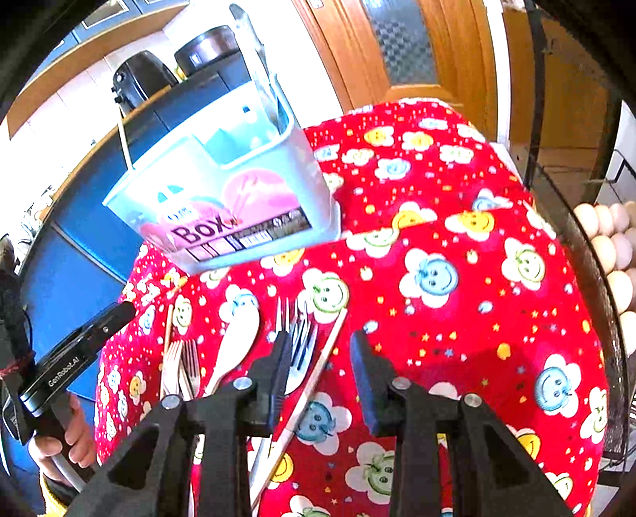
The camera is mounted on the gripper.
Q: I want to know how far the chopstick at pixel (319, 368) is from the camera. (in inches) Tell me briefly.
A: Looks like 5.8 in.
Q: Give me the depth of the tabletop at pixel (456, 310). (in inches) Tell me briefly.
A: Its depth is about 5.1 in.
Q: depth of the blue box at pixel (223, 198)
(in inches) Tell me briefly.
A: It's about 6.2 in away.
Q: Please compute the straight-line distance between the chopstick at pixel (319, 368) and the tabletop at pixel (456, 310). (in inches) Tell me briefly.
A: My estimate is 3.7 in.
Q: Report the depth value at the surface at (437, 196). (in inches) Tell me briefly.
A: 7.4 in.
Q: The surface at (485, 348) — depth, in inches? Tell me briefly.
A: 4.4 in, roughly.
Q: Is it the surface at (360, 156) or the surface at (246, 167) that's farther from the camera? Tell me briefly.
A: Looks like the surface at (360, 156).
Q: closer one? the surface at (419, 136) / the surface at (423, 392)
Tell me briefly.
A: The surface at (423, 392) is closer.
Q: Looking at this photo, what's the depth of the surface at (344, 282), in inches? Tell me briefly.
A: Estimated at 6.6 in.
